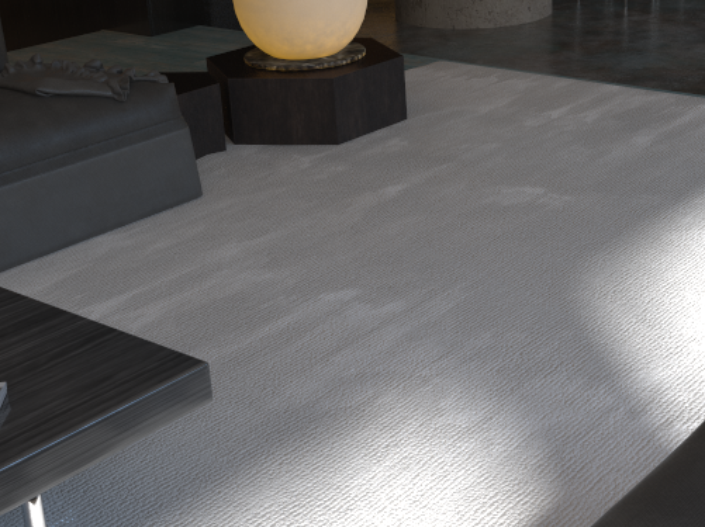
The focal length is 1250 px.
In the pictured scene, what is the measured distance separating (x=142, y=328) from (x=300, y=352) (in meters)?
0.40

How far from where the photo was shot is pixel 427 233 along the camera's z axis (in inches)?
132

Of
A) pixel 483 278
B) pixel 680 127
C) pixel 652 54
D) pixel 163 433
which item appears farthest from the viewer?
pixel 652 54

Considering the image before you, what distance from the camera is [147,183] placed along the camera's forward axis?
3.59m

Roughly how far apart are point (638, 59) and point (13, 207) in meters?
4.51

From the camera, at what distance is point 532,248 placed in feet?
10.5

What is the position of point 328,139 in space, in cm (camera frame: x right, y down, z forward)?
(-8, -41, 416)

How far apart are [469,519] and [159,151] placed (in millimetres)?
1824

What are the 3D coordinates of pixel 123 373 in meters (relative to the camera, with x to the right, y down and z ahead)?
(-0.36, 0.17, 2.02)

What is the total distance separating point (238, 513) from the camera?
220 cm

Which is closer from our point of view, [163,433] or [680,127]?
[163,433]

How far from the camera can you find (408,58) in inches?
209

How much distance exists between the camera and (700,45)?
23.5ft

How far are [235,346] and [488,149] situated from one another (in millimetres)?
1477

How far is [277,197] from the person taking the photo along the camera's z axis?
371 cm

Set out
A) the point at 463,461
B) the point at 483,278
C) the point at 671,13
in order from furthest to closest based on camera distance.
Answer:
the point at 671,13 > the point at 483,278 > the point at 463,461

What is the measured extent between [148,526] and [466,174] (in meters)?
1.87

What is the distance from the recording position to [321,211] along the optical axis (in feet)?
11.7

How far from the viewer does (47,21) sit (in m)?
6.57

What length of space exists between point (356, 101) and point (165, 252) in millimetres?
1086

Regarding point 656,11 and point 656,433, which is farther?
point 656,11

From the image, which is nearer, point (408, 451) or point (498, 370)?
point (408, 451)

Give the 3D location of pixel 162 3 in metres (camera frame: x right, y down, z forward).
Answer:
(-0.91, -1.25, 6.05)
